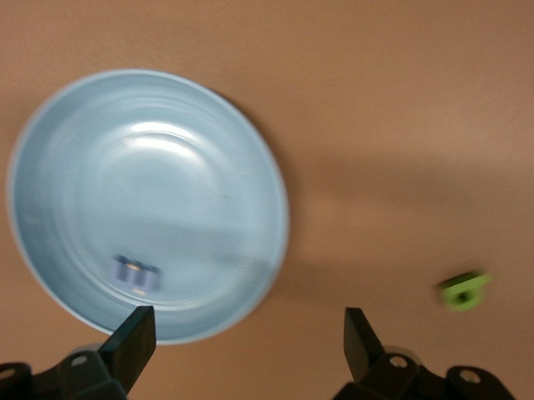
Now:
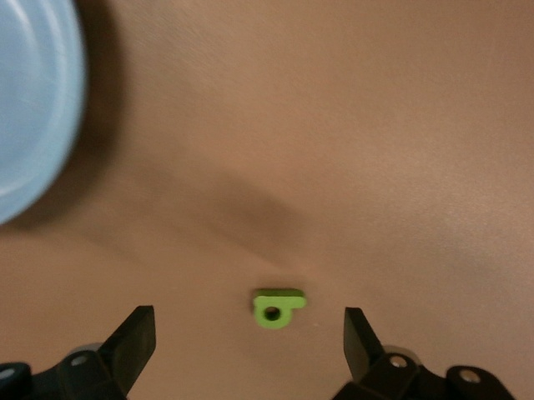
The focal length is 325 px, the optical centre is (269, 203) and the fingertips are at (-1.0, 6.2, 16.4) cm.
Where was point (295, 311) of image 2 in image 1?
[483, 288]
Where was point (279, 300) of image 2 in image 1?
[465, 285]
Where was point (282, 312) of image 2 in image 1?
[471, 294]
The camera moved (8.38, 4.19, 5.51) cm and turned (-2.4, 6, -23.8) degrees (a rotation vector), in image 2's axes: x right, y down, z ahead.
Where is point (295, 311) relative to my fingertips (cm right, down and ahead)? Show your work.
Same point in image 1: (483, 288)
Lens distortion: small
Without the rotation = (483, 288) rotated by (2.4, -6, 23.8) degrees = (390, 337)
Shift in x = 390 − 295 = 95 px
Pixels from centre = 390 − 269 = 121 px
Depth = (focal length × move right − pixels from centre × move ahead) / shift = (325 × 8.38 − 121 × 5.51) / 95 = (2723.5 − 666.71) / 95 = 2056.79 / 95 = 21.7 cm
Right of the camera = (x − centre x) × depth / focal length = (295 − 269) × 21.7 / 325 = 1.7 cm
Down from the camera = (y − centre y) × depth / focal length = (311 − 203) × 21.7 / 325 = 7.2 cm
Offset = (right, down, depth) − fingertips = (1.7, 7.2, 21.7) − (-1.0, 6.2, 16.4) = (2.7, 1.0, 5.3) cm
Is that point where the fingertips would close? no
